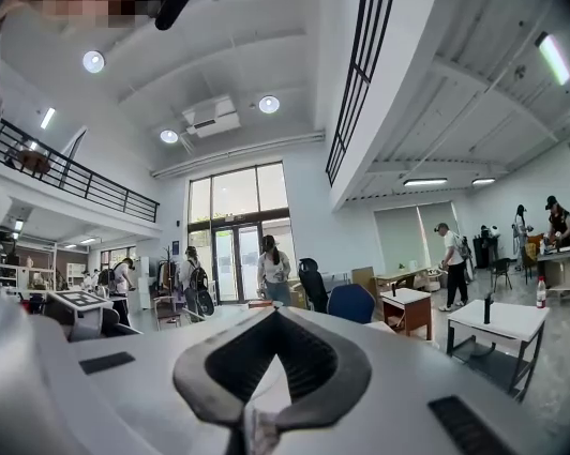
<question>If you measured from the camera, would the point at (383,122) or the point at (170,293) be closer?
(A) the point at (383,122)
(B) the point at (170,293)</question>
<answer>(A) the point at (383,122)</answer>
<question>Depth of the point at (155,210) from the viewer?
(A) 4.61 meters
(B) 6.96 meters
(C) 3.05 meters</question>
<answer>(A) 4.61 meters</answer>
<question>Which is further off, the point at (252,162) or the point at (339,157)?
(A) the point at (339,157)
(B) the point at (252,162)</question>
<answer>(B) the point at (252,162)</answer>
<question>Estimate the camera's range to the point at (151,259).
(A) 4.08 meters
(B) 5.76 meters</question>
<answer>(A) 4.08 meters</answer>
